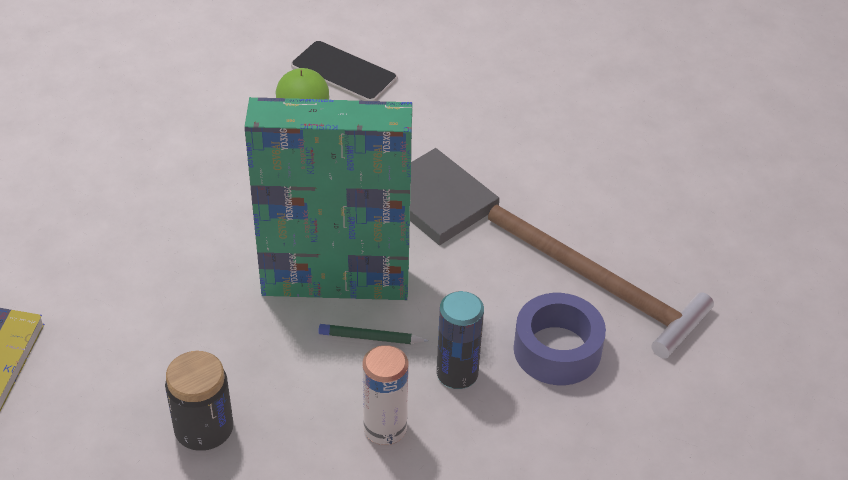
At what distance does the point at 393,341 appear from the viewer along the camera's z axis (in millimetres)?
1695

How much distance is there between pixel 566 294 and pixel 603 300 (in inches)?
3.19

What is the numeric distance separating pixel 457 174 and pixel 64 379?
613mm

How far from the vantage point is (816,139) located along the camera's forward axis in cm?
198.9

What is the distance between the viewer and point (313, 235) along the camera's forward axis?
1.663m

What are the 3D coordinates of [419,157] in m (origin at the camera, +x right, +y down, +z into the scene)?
(-0.007, -0.119, 1.909)

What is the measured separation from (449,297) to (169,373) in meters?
0.340

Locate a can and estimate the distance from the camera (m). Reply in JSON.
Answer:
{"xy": [385, 394], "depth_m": 1.515}

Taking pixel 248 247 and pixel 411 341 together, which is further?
pixel 248 247

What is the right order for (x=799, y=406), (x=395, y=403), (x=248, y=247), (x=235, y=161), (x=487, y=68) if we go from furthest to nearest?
(x=487, y=68) > (x=235, y=161) > (x=248, y=247) > (x=799, y=406) > (x=395, y=403)

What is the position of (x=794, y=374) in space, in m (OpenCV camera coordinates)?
(0.473, 0.172, 1.683)

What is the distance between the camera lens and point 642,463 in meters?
1.585

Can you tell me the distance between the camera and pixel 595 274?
1.763m

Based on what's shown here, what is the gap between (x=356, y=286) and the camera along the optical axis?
1733 millimetres

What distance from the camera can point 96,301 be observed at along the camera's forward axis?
1.738 metres

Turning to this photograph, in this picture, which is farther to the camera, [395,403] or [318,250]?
[318,250]

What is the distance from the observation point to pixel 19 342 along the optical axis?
5.459 ft

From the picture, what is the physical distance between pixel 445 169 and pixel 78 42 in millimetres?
655

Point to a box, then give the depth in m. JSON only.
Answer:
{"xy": [446, 197], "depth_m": 1.854}
